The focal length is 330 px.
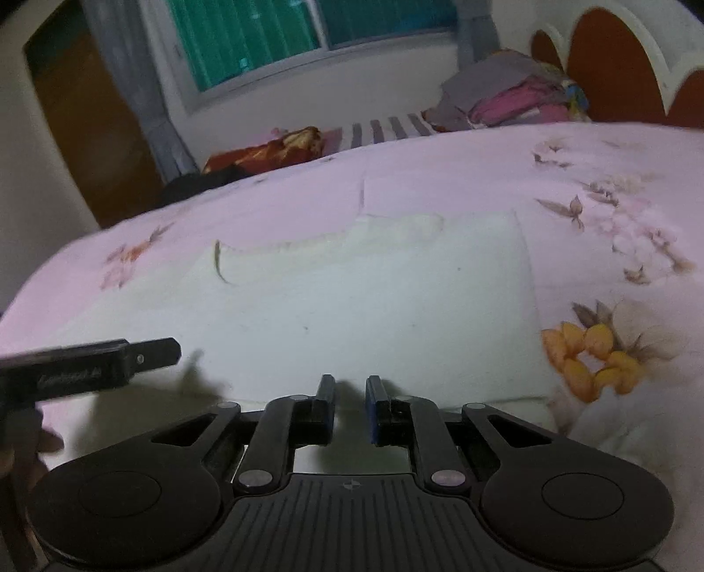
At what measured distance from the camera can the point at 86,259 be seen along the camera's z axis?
0.434 meters

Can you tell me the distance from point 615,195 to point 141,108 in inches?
79.20

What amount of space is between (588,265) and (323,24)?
1.777m

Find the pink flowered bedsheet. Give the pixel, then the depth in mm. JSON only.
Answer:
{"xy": [484, 167], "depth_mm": 311}

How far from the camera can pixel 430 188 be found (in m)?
0.299

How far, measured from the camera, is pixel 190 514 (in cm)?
4.2

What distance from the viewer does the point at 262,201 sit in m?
0.373

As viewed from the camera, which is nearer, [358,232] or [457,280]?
[457,280]

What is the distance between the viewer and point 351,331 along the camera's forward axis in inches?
7.43

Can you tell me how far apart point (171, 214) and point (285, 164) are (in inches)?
27.14

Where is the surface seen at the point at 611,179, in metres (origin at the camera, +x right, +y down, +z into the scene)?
(0.277, -0.133, 0.253)

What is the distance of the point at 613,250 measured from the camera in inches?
7.59

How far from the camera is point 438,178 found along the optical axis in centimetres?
31.1

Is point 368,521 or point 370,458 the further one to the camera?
point 370,458

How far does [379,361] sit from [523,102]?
1199 millimetres

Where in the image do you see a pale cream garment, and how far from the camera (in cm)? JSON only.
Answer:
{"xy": [374, 299], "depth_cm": 20.2}

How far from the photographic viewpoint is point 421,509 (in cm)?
4.8

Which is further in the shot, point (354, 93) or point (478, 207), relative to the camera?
point (354, 93)

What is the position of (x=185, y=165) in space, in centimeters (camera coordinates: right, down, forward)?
(-97.3, -79.5, 159.2)

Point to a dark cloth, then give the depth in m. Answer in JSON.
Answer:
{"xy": [193, 185], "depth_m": 0.976}

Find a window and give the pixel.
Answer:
(273,34)
